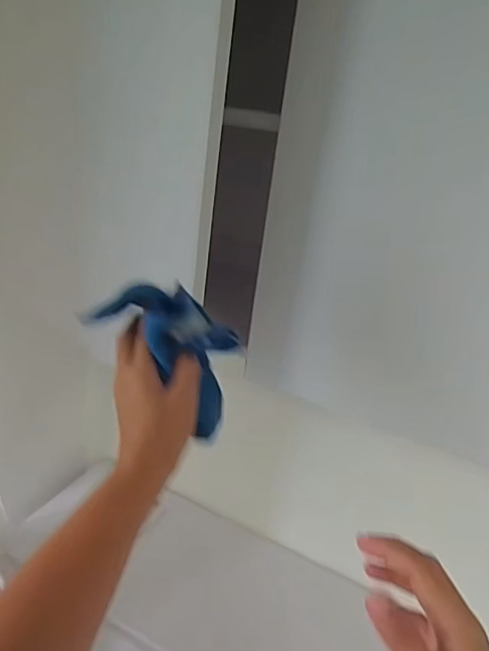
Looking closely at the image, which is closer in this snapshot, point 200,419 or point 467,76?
point 200,419

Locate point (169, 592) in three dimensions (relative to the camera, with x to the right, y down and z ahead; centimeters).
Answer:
(-21.2, 75.3, 143.3)

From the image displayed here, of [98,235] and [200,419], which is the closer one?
[200,419]

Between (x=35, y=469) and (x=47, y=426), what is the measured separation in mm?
93

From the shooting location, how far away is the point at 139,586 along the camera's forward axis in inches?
55.73

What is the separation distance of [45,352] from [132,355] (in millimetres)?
667

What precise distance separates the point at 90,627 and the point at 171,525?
1.224 metres

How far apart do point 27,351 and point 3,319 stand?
96 millimetres

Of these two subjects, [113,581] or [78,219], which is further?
[78,219]

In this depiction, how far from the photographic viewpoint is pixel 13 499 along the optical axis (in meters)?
1.051

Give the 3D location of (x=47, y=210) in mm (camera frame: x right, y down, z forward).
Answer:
(-354, -207, 914)

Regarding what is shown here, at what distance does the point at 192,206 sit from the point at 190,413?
656mm

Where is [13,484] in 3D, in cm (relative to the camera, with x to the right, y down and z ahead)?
(-47.0, 32.4, 103.5)

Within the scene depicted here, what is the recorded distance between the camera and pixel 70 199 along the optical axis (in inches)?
36.64

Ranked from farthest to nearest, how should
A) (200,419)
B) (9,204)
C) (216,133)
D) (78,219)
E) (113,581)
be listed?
(78,219)
(9,204)
(216,133)
(200,419)
(113,581)

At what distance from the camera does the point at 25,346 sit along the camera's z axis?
38.27 inches

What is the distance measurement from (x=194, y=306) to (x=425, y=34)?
18.51 inches

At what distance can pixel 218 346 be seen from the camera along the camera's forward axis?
423 millimetres

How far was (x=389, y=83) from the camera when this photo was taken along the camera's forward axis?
652 mm

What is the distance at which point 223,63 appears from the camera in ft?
1.458

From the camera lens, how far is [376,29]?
634mm

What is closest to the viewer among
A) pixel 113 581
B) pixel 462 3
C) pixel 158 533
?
pixel 113 581

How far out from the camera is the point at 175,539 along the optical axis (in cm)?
148.2
